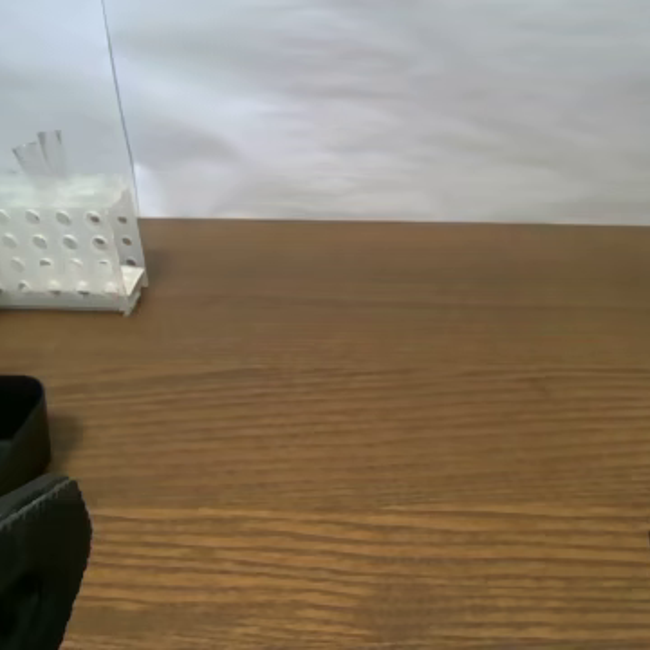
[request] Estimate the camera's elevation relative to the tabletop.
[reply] The camera is 0.253 meters above the tabletop.
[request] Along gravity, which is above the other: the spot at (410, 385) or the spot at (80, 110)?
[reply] Of the spot at (410, 385) and the spot at (80, 110), the spot at (80, 110) is higher.
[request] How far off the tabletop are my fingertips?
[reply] The tool tip's height over the tabletop is 0.173 meters.
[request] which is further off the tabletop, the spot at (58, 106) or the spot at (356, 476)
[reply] Of the spot at (58, 106) and the spot at (356, 476), the spot at (58, 106) is higher.
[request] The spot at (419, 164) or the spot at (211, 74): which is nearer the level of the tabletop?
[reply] Of the spot at (419, 164) and the spot at (211, 74), the spot at (419, 164) is lower.
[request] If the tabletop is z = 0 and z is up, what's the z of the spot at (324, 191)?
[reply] Relative to the tabletop, the height of the spot at (324, 191) is 0.033 meters.
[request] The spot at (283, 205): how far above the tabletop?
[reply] The spot at (283, 205) is 0.017 meters above the tabletop.
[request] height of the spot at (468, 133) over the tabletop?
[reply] Measured up from the tabletop, the spot at (468, 133) is at 0.097 meters.
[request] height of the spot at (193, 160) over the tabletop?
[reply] The spot at (193, 160) is 0.063 meters above the tabletop.
